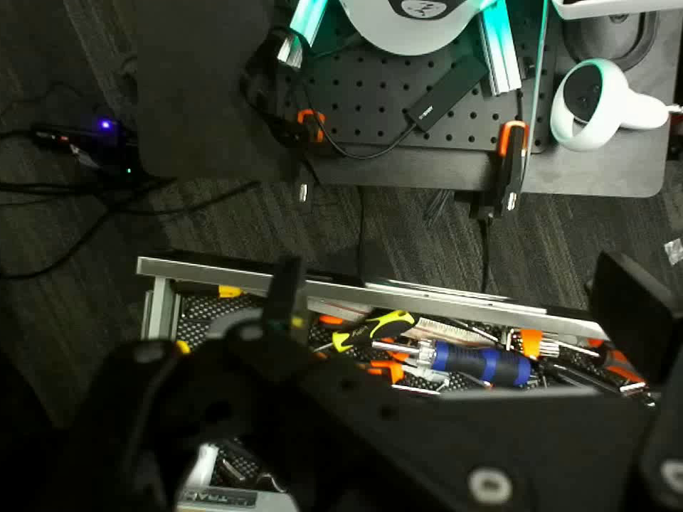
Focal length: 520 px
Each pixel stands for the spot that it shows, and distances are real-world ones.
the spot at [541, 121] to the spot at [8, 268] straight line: 133.6 cm.
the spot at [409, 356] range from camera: 60.5 cm.
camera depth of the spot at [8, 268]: 137.8 cm.
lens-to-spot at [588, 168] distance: 61.7 cm.
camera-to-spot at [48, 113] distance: 133.8 cm.
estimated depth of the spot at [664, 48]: 58.3 cm.
